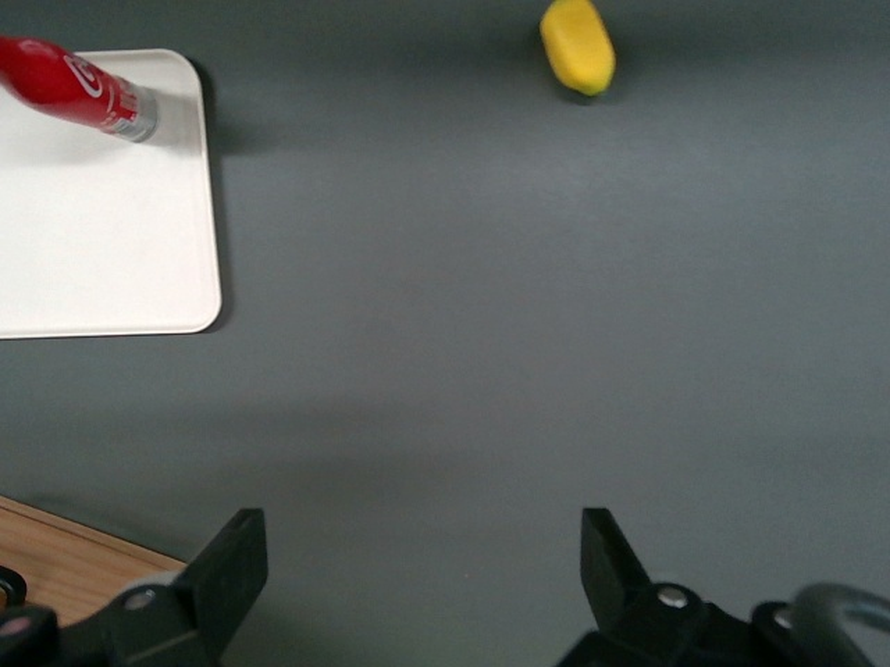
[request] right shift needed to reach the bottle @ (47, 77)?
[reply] No.
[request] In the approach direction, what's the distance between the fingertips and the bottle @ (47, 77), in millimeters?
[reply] 259 millimeters.
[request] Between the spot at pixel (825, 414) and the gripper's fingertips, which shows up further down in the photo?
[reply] The gripper's fingertips.
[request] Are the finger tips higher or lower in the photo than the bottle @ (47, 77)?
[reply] Lower.
